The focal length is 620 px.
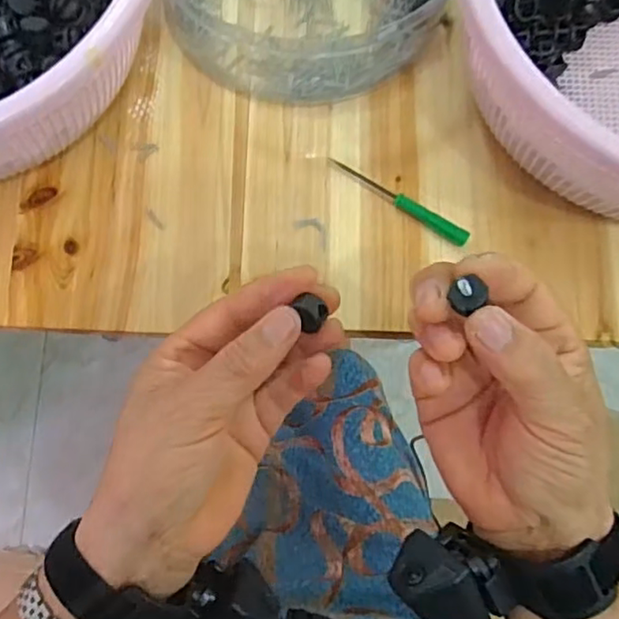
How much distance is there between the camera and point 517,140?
368mm

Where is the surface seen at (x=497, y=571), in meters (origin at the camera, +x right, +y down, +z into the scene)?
(0.084, 0.119, 0.280)

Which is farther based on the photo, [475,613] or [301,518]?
[301,518]

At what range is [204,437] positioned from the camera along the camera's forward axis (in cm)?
24.0

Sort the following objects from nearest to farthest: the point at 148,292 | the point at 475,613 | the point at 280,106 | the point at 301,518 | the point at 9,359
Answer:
the point at 475,613
the point at 148,292
the point at 280,106
the point at 301,518
the point at 9,359

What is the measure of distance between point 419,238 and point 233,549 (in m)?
0.32

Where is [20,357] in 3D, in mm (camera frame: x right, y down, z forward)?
(-547, 90, 1114)

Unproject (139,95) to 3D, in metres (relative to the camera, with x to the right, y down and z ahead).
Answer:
(-0.113, -0.140, 0.408)

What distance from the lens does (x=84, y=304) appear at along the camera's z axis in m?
0.36

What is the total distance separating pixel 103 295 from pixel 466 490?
0.23 metres

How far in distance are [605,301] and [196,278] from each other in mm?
244

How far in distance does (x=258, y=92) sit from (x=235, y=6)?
67 mm

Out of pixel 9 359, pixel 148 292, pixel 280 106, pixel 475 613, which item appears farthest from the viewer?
pixel 9 359

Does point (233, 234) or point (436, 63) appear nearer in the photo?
point (233, 234)

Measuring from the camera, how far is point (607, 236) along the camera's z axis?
0.40 meters

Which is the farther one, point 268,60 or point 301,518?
point 301,518

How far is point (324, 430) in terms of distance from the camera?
632mm

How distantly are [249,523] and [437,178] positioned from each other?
36.4cm

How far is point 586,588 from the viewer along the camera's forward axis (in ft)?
0.87

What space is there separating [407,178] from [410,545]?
0.736 feet

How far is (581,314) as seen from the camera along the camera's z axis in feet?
1.25

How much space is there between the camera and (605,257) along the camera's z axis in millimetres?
395

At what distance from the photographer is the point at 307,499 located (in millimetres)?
594
